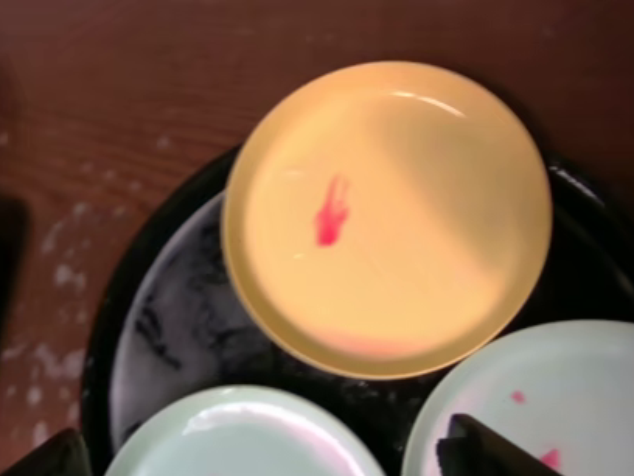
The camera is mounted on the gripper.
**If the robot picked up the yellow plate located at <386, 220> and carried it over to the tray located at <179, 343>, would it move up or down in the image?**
down

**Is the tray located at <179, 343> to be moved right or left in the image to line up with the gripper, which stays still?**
right

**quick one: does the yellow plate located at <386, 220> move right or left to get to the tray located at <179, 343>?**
left

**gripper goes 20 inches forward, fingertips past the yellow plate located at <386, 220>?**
yes

